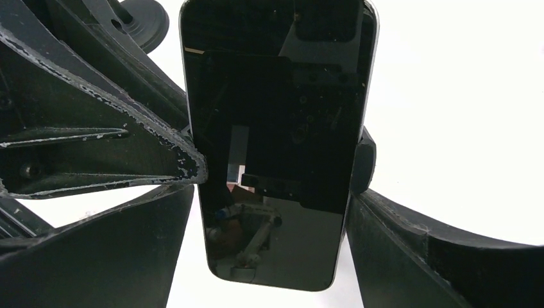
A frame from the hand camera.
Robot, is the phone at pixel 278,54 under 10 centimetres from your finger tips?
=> yes
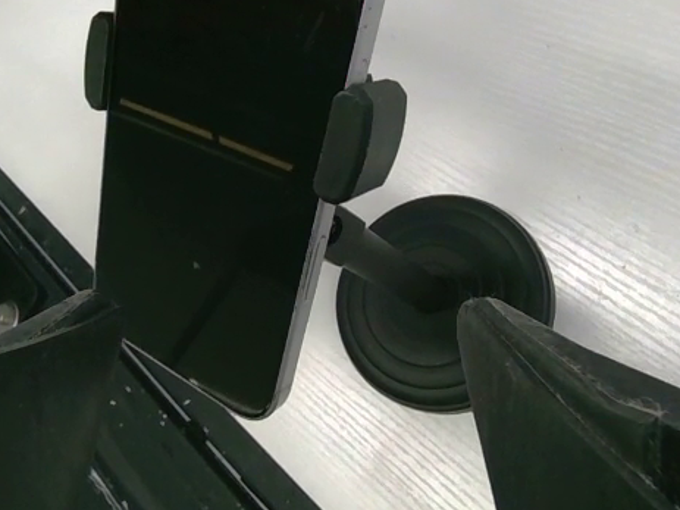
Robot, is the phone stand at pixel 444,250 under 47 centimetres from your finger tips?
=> yes
